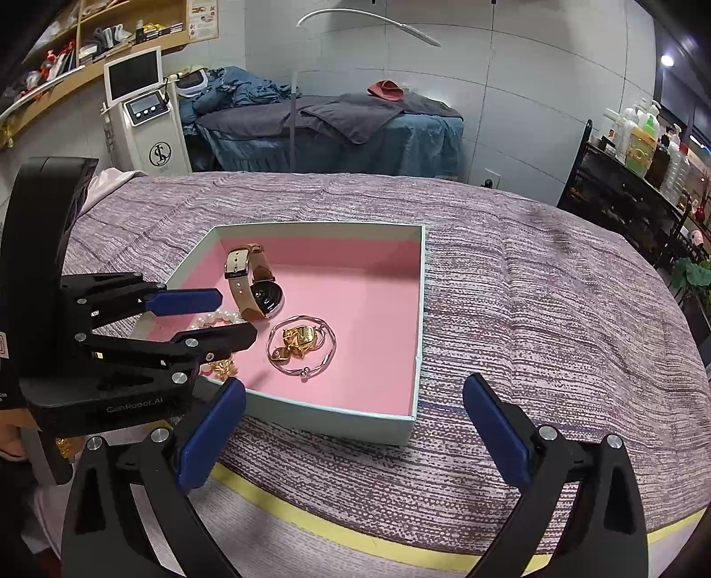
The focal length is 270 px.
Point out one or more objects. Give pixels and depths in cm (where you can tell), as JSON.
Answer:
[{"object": "massage bed", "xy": [355, 128], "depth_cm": 68.4}, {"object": "pink-lined box", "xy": [337, 414], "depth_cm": 10.9}, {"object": "watch", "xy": [250, 283]}, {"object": "pearl bracelet", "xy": [218, 316]}, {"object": "yellow strip", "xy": [355, 537]}, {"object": "silver bangle", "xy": [326, 356]}]

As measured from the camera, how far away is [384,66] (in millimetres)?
1068

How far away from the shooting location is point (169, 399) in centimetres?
8.6

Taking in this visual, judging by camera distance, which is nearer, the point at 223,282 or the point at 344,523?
the point at 344,523

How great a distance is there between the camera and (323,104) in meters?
0.752

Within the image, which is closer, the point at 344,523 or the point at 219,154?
the point at 344,523

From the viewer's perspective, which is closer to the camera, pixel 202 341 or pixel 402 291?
pixel 202 341

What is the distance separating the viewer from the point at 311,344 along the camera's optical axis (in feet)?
0.622

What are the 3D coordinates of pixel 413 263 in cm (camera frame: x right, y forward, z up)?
(4.8, 22.1, 3.0)

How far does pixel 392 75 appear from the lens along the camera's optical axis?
1.079m

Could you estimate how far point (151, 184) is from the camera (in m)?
0.473

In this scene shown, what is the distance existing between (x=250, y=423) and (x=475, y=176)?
1.362 metres

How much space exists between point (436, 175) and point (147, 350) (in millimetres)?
1015

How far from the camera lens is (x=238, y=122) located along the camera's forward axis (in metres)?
1.064

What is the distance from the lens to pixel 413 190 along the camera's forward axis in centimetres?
34.4

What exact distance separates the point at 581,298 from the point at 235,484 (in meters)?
0.312

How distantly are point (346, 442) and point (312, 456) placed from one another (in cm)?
2.1

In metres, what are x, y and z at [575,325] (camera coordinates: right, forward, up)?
(0.185, 0.173, -0.021)
